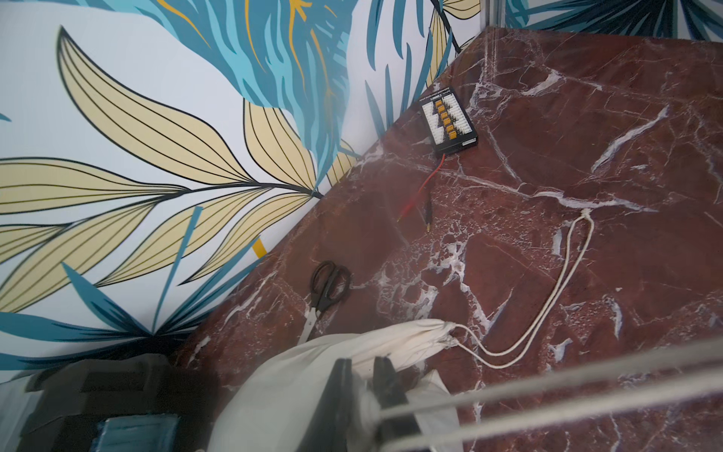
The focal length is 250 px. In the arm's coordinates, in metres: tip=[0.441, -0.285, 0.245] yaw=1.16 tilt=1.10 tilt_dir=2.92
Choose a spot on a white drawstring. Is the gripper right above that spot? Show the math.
White drawstring: pixel (563, 280)
Going straight down, the gripper lands at: (434, 395)
Error right in the picture ≈ 0.159 m
Error up in the picture ≈ 0.102 m
Picture right, in the arm's axes = (cos(yaw), sin(yaw)) = (cos(1.16), sin(1.16)) = (0.399, 0.917)
Picture up, in the arm's axes = (-sin(yaw), cos(yaw)) = (-0.917, 0.399)
Move = error right × picture right + error up × picture up = 0.159 × (0.399, 0.917) + 0.102 × (-0.917, 0.399) = (-0.030, 0.187) m
New position = tip + move = (0.441, -0.285) + (-0.030, 0.187) = (0.411, -0.098) m
Length of the move = √((-0.030)² + 0.187²) = 0.189 m
Lined up (within 0.02 m)? 0.189 ≥ 0.02, so no
